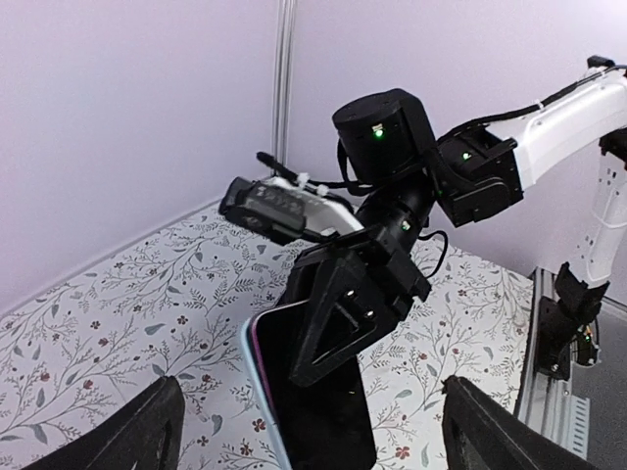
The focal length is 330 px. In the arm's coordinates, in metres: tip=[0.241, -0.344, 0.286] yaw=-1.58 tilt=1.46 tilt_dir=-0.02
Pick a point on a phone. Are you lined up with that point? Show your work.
Phone: pixel (320, 426)
Where the gripper would land if lowered straight down: below the image
Gap right in the image ≈ 0.019 m
Gap up in the image ≈ 0.044 m
Image right, in the arm's axes = (cos(yaw), sin(yaw)) = (cos(-1.58), sin(-1.58)) = (-0.009, -1.000)
Image up, in the arm's axes = (-sin(yaw), cos(yaw)) = (1.000, -0.009)
Move = gap right × image right + gap up × image up = 0.019 × (-0.009, -1.000) + 0.044 × (1.000, -0.009) = (0.044, -0.019) m
Target = tip + move = (0.241, -0.344) + (0.044, -0.019) = (0.285, -0.363) m
Length of the move = √(0.044² + (-0.019)²) = 0.048 m
Lined up (within 0.02 m)? 0.048 ≥ 0.02, so no
